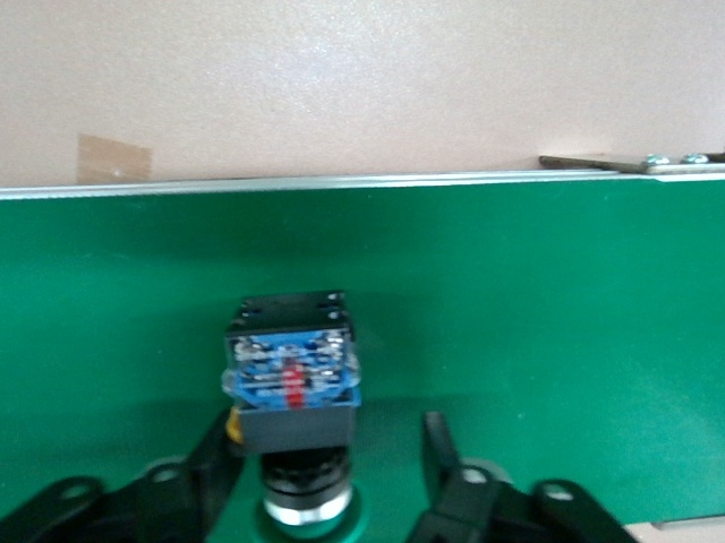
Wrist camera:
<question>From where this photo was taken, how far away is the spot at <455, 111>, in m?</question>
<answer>Roughly 0.19 m from the viewpoint.</answer>
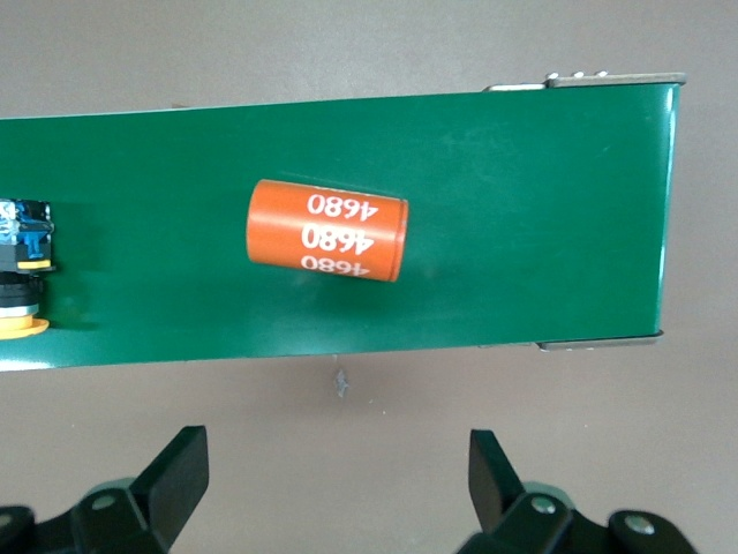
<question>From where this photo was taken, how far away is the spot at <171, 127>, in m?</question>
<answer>Roughly 0.25 m from the viewpoint.</answer>
